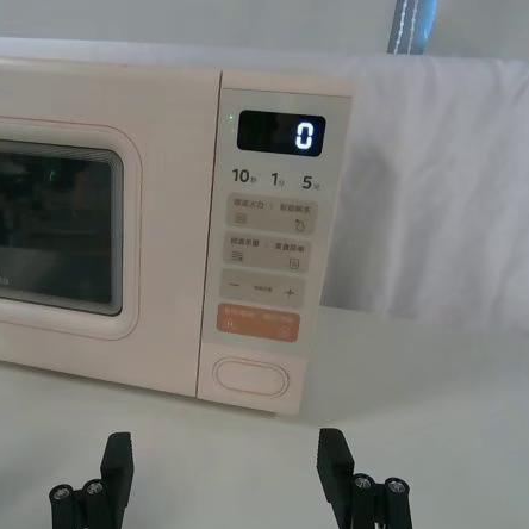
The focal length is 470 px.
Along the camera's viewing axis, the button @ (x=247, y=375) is 35.3 centimetres out.
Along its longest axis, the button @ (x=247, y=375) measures 5.6 centimetres.
